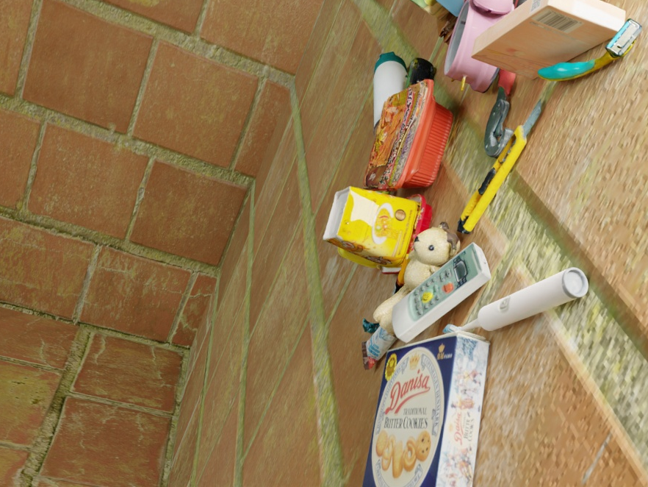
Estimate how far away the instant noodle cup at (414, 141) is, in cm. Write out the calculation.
Edges: (423, 80), (398, 189)
True size across the line of sight ~ 16.8 cm
Size in the image = sqrt((423 - 398)**2 + (189 - 80)**2) = 112 px
Focal length ~ 670 px
Depth = focal length * true size / size in the image = 670 * 16.8 / 112 = 100.5 cm
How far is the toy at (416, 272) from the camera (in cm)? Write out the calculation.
Edges: (449, 229), (376, 321)
True size across the line of sight ~ 14.8 cm
Size in the image = sqrt((449 - 376)**2 + (321 - 229)**2) = 117 px
Depth = focal length * true size / size in the image = 670 * 14.8 / 117 = 84.8 cm
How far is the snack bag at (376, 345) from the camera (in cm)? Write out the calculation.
Edges: (392, 334), (364, 368)
True size across the line of sight ~ 6.1 cm
Size in the image = sqrt((392 - 364)**2 + (368 - 334)**2) = 44 px
Depth = focal length * true size / size in the image = 670 * 6.1 / 44 = 92.9 cm
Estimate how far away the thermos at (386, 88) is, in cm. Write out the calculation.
Edges: (392, 52), (373, 129)
True size across the line of sight ~ 14.2 cm
Size in the image = sqrt((392 - 373)**2 + (129 - 52)**2) = 79 px
Depth = focal length * true size / size in the image = 670 * 14.2 / 79 = 120.4 cm
